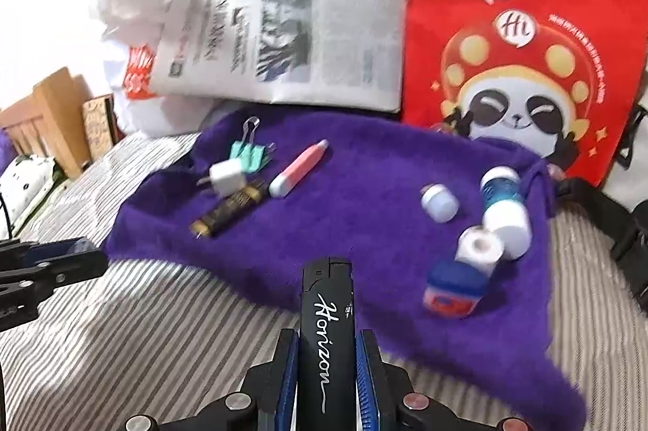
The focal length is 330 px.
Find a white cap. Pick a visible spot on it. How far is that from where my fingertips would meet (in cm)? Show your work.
Where the fingertips would meet: at (329, 347), depth ~ 12.9 cm
White cap: at (440, 201), depth ~ 24.0 cm
Forward = object depth - fingertip depth = 24.0 - 12.9 = 11.1 cm
Right of the fingertips ~ 8.6 cm
Down from the fingertips ~ -7.9 cm
Distance = sqrt(forward**2 + right**2 + down**2) = sqrt(11.1**2 + 8.6**2 + (-7.9)**2) = 16.1 cm
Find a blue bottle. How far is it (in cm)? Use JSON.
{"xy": [506, 206], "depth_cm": 20.8}
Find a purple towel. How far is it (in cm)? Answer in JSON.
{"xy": [363, 214], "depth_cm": 26.2}
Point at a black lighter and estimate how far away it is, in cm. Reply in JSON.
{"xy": [327, 352], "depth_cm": 11.5}
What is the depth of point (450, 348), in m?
0.15
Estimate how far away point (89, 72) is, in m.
0.59
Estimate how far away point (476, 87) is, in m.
0.25
